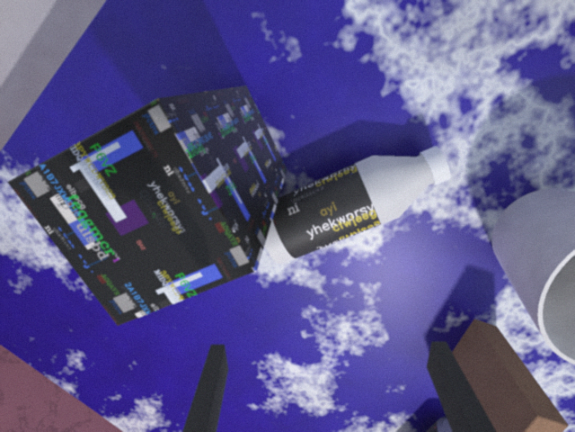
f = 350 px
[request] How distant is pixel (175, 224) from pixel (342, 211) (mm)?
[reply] Approx. 163 mm.
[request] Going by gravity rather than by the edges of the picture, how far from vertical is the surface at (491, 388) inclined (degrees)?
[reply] Approx. 0°.
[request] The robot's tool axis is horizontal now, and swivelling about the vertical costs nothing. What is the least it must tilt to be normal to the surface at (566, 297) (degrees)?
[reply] Approx. 10°.
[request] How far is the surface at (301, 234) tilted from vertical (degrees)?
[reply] Approx. 90°.
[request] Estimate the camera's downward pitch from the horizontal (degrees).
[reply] Approx. 68°.
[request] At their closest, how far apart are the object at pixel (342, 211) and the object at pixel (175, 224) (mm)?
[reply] Approx. 16 mm.
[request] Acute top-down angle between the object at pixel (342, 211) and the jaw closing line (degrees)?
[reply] Approx. 24°.
